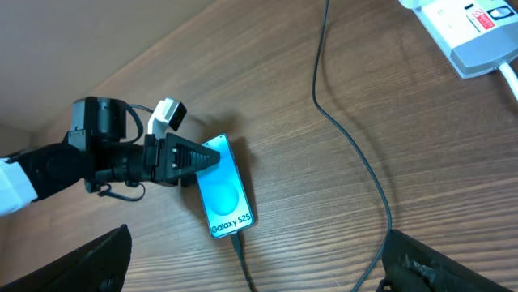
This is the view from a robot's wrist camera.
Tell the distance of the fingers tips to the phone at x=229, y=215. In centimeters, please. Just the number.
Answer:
28.3
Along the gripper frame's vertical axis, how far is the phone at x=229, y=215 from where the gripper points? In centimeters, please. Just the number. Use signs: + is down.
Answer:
17.0
